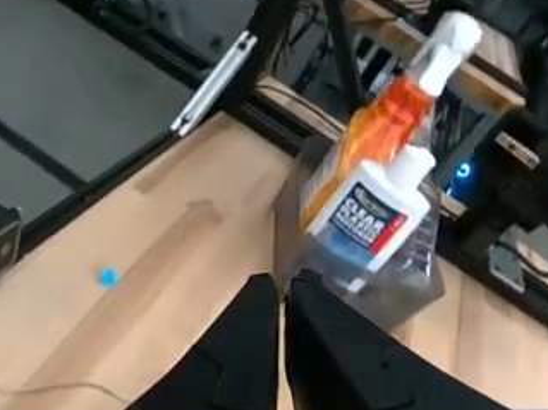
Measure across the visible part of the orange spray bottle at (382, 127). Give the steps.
Actual size ≈ 21.9 cm
Endpoints: (301, 218), (477, 22)
Apparent size = √((477 − 301)² + (218 − 22)²) = 263 px
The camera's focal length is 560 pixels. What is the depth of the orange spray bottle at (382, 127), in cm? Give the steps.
Depth = focal length × actual size / apparent size = 560 × 21.9 / 263 = 46.6 cm
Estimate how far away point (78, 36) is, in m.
2.51
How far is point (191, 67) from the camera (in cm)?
74.7
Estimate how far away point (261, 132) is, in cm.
73.4
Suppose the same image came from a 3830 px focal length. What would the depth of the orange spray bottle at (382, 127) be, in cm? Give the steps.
Depth = focal length × actual size / apparent size = 3830 × 21.9 / 263 = 318.9 cm
